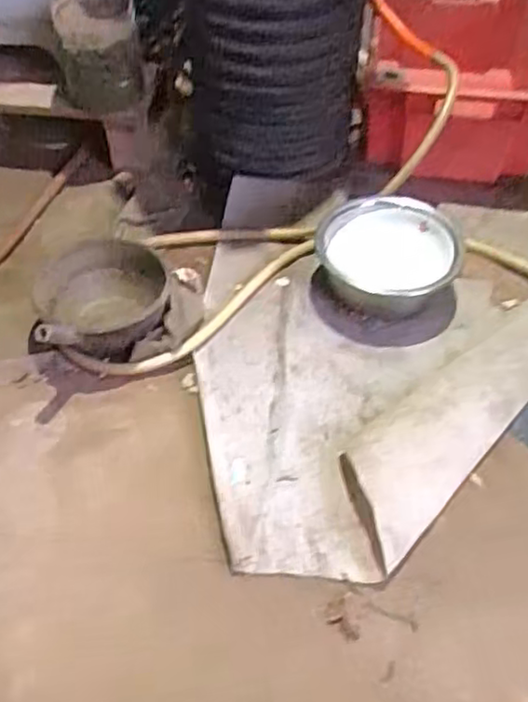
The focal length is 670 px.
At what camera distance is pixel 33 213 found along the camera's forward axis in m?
1.30

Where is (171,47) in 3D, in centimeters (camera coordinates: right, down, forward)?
(-19.2, -62.7, 141.2)

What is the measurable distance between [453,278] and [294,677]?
65.4cm

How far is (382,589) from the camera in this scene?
84.9 centimetres

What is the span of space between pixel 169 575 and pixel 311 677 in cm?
22.5

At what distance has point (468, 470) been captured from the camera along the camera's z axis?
0.96m

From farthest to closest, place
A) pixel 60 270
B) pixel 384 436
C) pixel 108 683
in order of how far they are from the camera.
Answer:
pixel 60 270
pixel 384 436
pixel 108 683

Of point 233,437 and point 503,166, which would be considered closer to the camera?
point 233,437

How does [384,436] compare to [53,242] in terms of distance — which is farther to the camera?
[53,242]

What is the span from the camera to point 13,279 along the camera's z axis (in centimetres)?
117.9

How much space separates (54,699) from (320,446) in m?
0.48

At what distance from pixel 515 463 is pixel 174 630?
0.53 meters

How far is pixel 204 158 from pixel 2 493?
2.452ft

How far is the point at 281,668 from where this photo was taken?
788mm

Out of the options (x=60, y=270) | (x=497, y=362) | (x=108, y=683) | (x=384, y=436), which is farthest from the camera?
(x=60, y=270)

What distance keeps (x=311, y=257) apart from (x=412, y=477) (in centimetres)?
47.0

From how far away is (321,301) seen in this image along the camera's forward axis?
1.17 m

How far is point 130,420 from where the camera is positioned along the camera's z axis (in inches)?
40.31

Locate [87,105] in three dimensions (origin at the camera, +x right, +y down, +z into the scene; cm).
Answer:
(-33.8, -46.8, 129.3)

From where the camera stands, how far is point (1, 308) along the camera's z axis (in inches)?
45.17

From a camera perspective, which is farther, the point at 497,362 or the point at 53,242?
the point at 53,242

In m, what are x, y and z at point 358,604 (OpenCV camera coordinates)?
(0.121, 0.324, 0.841)

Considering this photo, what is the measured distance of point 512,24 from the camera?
1458 mm
